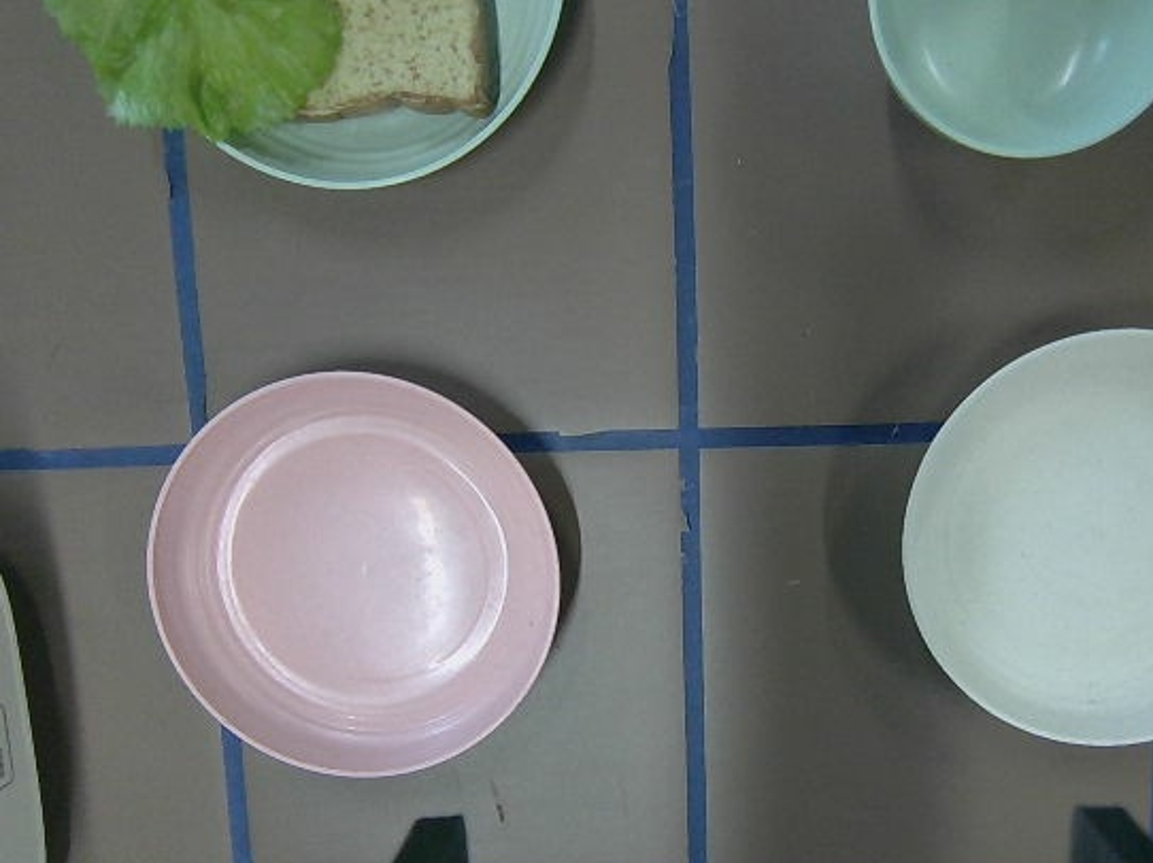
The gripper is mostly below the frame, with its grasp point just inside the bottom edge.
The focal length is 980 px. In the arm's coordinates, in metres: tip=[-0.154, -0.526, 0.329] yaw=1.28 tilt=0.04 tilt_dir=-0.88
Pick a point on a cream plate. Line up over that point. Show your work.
Cream plate: pixel (1117, 532)
Spot straight below the gripper: (725, 503)
Gap right in the picture ≈ 0.193 m
Gap up in the picture ≈ -0.014 m
Picture right, in the arm's axes = (cos(yaw), sin(yaw)) = (cos(1.28), sin(1.28)) = (0.287, 0.958)
Picture up, in the arm's axes = (-sin(yaw), cos(yaw)) = (-0.958, 0.287)
Move = gap right × picture right + gap up × picture up = 0.193 × (0.287, 0.958) + (-0.014) × (-0.958, 0.287) = (0.069, 0.181) m
Goal = tip + move = (-0.154, -0.526) + (0.069, 0.181) = (-0.085, -0.345) m
Distance to move = √(0.069² + 0.181²) = 0.194 m
Lined up already (within 0.02 m)? 0.194 ≥ 0.02, so no
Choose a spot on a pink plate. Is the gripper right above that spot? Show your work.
Pink plate: pixel (356, 572)
Spot straight below the gripper: (725, 503)
Gap right in the picture ≈ -0.186 m
Gap up in the picture ≈ -0.034 m
Picture right, in the arm's axes = (cos(yaw), sin(yaw)) = (cos(1.28), sin(1.28)) = (0.287, 0.958)
Picture up, in the arm's axes = (-sin(yaw), cos(yaw)) = (-0.958, 0.287)
Move = gap right × picture right + gap up × picture up = -0.186 × (0.287, 0.958) + (-0.034) × (-0.958, 0.287) = (-0.021, -0.188) m
Goal = tip + move = (-0.154, -0.526) + (-0.021, -0.188) = (-0.175, -0.714) m
Distance to move = √((-0.021)² + (-0.188)²) = 0.189 m
Lined up (within 0.02 m)? 0.189 ≥ 0.02, so no
